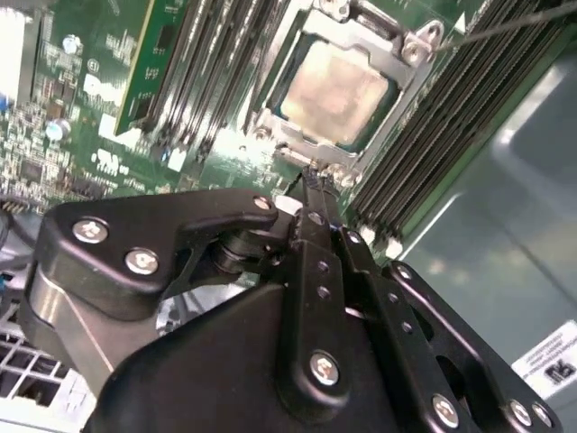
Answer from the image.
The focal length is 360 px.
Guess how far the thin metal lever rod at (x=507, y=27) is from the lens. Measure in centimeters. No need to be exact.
16
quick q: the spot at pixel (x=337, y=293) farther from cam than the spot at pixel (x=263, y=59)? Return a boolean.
false
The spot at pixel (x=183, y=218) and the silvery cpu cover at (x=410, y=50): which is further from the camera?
silvery cpu cover at (x=410, y=50)
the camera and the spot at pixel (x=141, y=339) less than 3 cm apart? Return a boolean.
false
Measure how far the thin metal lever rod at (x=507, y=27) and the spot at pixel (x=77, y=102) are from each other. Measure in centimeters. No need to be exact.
21
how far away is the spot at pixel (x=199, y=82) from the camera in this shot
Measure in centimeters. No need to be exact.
17
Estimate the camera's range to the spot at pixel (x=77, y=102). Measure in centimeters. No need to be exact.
18
